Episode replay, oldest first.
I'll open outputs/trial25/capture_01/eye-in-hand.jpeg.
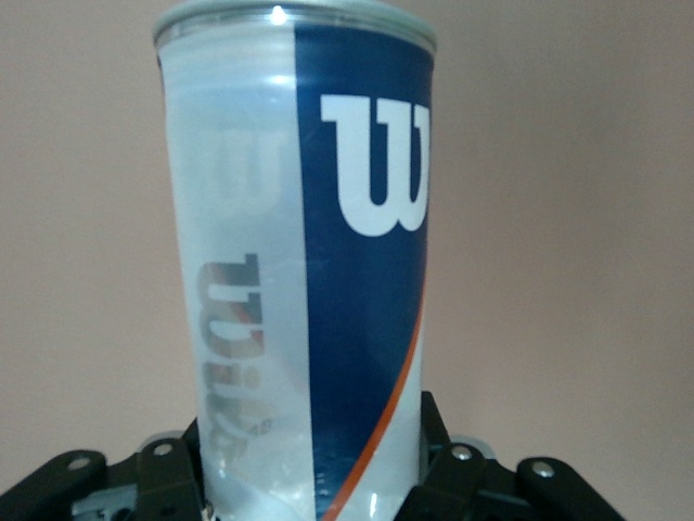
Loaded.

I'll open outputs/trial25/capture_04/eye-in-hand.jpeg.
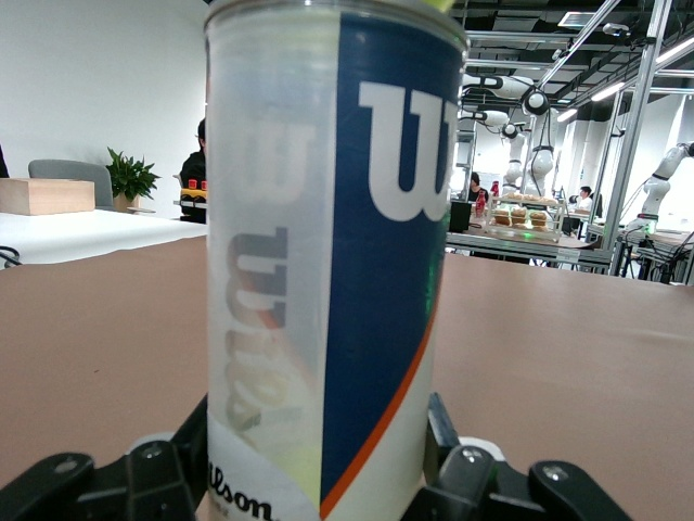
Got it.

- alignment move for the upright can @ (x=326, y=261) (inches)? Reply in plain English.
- Move the gripper 0.2 inches to the right and 2.7 inches up.
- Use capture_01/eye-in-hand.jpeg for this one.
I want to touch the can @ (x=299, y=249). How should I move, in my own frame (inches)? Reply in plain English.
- Approximately 0.0 inches to the left, 2.8 inches up and 2.5 inches back.
